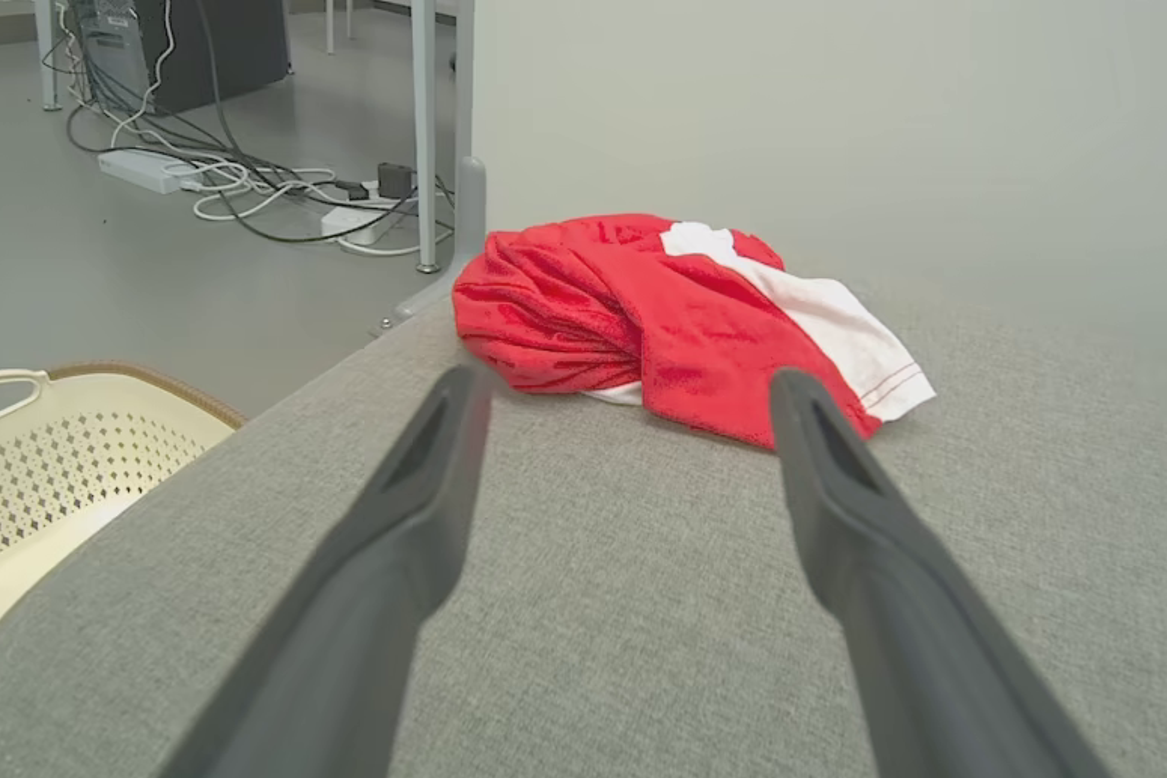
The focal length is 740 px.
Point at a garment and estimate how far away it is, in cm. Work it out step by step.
Position in the image: (643, 310)
Opposite edges: (462, 272), (927, 380)
Apparent size = √((927 − 462)² + (380 − 272)²) = 477 px
True size ≈ 22.1 cm
Depth = focal length × true size / apparent size = 740 × 22.1 / 477 = 34.3 cm
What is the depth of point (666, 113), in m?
0.845
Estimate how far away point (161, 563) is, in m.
0.236
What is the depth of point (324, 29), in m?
2.624
